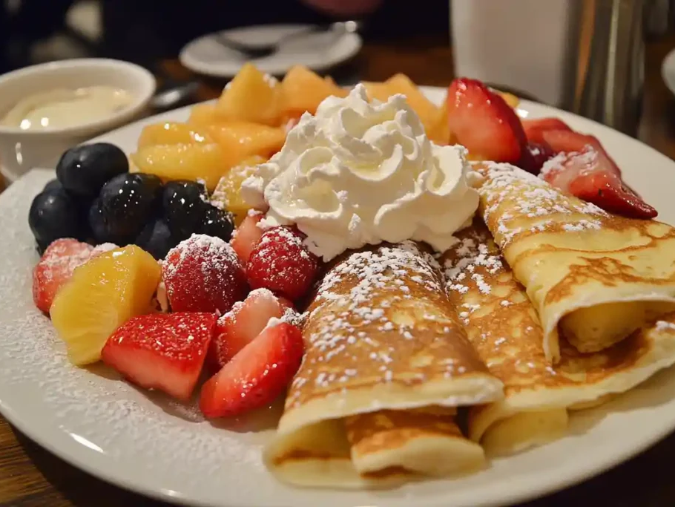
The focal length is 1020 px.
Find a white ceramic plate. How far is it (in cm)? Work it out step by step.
Location: (274, 62)
Edges: (180, 56), (360, 44)
Size in pixels = √((360 − 180)² + (56 − 44)²) = 180 px
Real size ≈ 14.1 cm
Distance from the camera = focal length × real size ÷ size in pixels = 1020 × 14.1 ÷ 180 = 79.9 cm
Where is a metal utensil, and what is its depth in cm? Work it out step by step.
Location: (275, 45)
Edges: (217, 42), (358, 26)
Size in pixels = √((358 − 217)² + (42 − 26)²) = 142 px
Real size ≈ 11.5 cm
Distance from the camera = focal length × real size ÷ size in pixels = 1020 × 11.5 ÷ 142 = 82.6 cm
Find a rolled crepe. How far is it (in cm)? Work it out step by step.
Location: (381, 378)
Edges: (351, 485), (415, 244)
Size in pixels = √((415 − 351)² + (485 − 244)²) = 249 px
Real size ≈ 8.9 cm
Distance from the camera = focal length × real size ÷ size in pixels = 1020 × 8.9 ÷ 249 = 36.5 cm
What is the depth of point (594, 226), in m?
0.416
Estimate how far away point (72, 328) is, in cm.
41.1
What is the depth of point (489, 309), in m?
0.407
